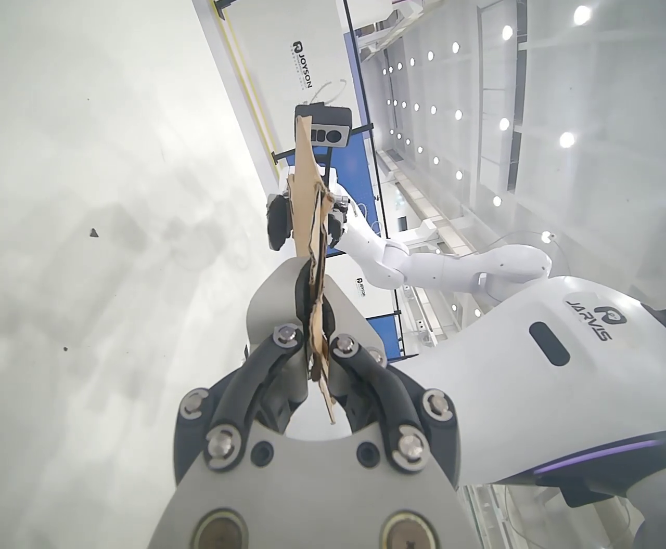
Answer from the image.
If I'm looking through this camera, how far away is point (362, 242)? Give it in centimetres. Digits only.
52.4

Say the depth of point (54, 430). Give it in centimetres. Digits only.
15.0

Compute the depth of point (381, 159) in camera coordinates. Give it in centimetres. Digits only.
693.2

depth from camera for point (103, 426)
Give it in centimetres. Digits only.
18.3

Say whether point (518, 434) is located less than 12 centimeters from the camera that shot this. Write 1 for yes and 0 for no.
0

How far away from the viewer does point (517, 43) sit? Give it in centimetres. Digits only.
342.1

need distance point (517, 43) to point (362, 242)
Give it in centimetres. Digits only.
548.0

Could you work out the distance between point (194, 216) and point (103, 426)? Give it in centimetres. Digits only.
27.1

